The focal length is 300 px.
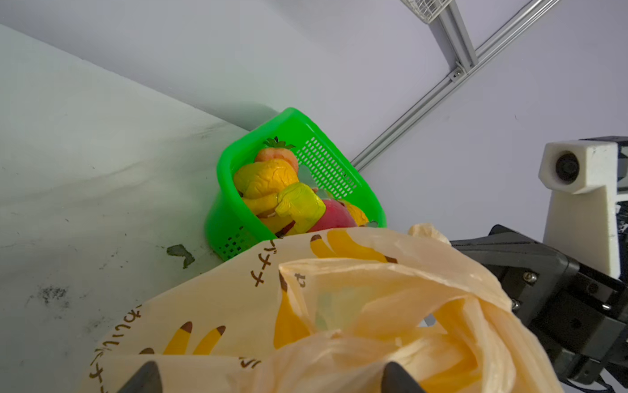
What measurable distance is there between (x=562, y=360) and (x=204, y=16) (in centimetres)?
51.3

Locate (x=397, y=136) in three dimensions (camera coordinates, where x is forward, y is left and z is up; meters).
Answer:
(0.878, -0.221, 0.154)

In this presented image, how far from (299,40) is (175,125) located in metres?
0.26

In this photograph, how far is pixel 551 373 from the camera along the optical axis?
114 millimetres

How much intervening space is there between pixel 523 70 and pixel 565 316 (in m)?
0.69

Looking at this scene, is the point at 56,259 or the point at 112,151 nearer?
the point at 56,259

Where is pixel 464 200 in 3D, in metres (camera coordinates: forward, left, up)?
(0.772, -0.350, -0.010)

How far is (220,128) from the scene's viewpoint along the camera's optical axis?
0.53 m

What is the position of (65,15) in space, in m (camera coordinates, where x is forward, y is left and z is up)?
(0.343, 0.307, 0.209)

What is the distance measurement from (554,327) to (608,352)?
26 mm

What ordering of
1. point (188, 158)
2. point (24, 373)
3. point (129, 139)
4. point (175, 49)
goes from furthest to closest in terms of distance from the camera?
point (175, 49)
point (188, 158)
point (129, 139)
point (24, 373)

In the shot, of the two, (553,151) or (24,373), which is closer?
(24,373)

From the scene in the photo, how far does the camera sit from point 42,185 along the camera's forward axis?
241mm

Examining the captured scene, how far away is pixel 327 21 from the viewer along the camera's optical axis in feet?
1.76

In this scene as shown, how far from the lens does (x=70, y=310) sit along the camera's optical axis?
0.20 m

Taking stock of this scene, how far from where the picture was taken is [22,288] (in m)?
0.19

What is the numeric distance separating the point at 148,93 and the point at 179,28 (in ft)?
0.32

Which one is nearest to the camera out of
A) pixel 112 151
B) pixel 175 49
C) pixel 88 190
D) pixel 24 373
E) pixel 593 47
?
pixel 24 373

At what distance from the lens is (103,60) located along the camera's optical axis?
0.40m

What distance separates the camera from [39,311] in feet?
0.62

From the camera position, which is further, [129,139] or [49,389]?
[129,139]

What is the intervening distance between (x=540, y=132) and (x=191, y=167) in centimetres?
71.9

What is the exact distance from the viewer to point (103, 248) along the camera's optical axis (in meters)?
0.25
